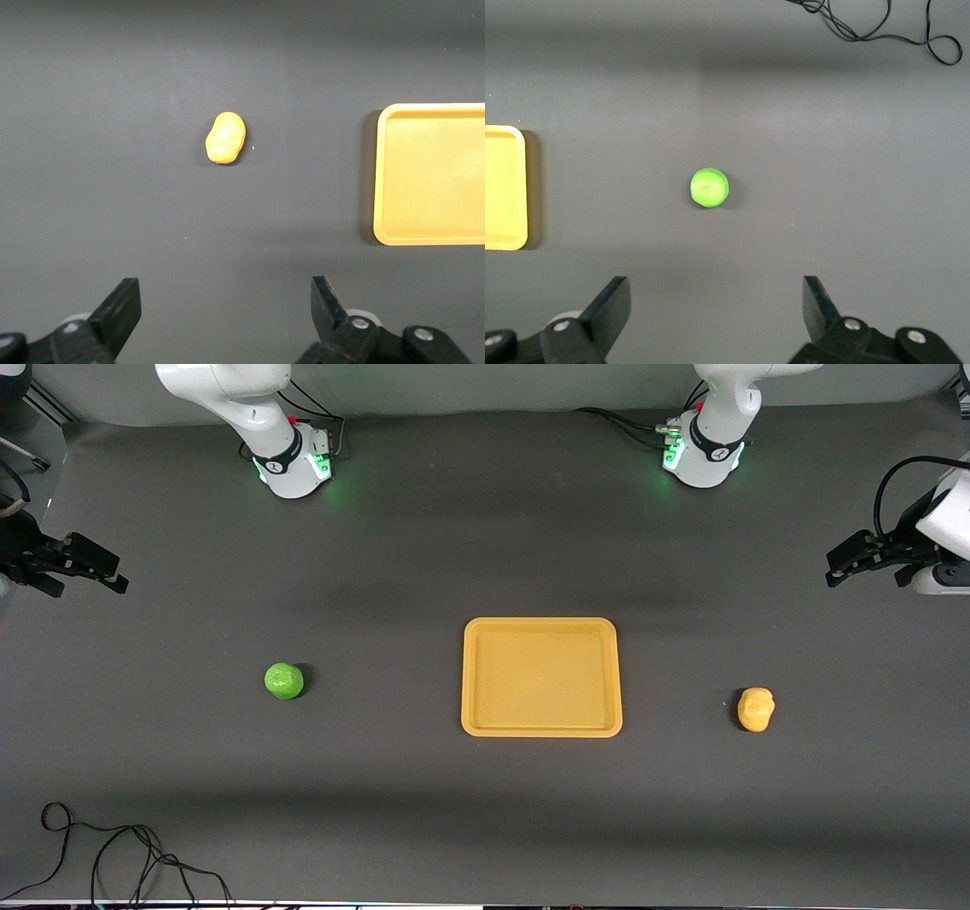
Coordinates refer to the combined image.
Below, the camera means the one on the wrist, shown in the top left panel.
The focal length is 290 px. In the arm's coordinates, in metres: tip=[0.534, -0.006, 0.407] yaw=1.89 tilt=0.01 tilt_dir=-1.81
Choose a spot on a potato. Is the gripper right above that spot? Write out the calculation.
Potato: pixel (225, 136)
Spot straight below the gripper: (241, 199)
Error right in the image ~ -0.024 m
Error up in the image ~ 0.118 m
Image right, in the arm's axes = (cos(yaw), sin(yaw)) = (cos(1.89), sin(1.89)) = (-0.314, 0.949)
Image up, in the arm's axes = (-sin(yaw), cos(yaw)) = (-0.949, -0.314)
Move = error right * image right + error up * image up = -0.024 * (-0.314, 0.949) + 0.118 * (-0.949, -0.314) = (-0.104, -0.060) m
Target = tip + move = (0.534, -0.006) + (-0.104, -0.060) = (0.430, -0.066) m
Distance to move = sqrt((-0.104)**2 + (-0.060)**2) = 0.120 m
Lined up (within 0.02 m)? 0.120 >= 0.02, so no
